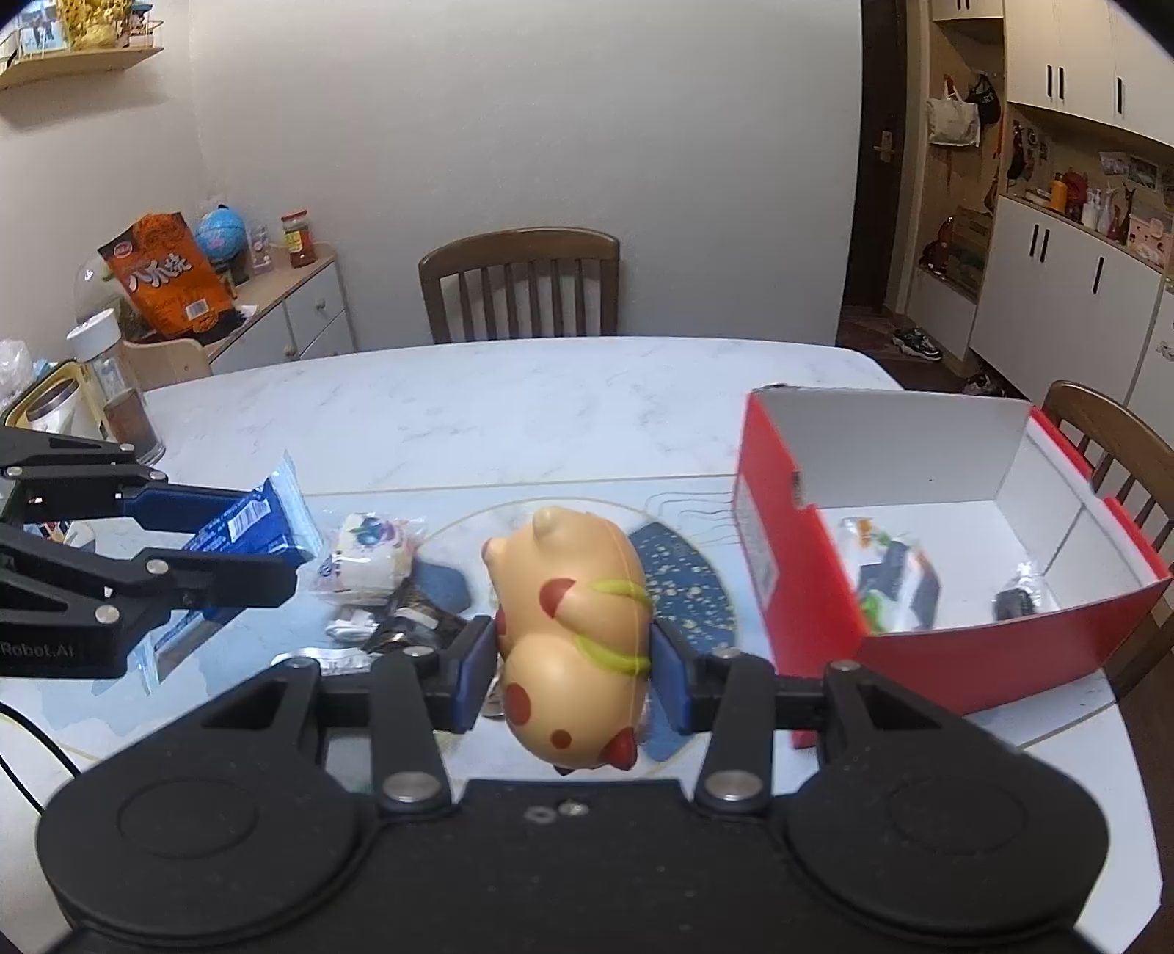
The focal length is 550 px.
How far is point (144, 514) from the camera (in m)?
0.15
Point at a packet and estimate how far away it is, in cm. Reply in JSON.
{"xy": [271, 518], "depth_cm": 16.7}
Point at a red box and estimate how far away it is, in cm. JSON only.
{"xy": [976, 478], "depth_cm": 39.5}
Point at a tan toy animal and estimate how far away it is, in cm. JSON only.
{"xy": [569, 577], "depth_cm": 13.7}
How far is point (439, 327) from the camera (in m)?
1.18
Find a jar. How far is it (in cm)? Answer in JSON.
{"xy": [119, 402], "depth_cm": 47.6}
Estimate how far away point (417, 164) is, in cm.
104.3
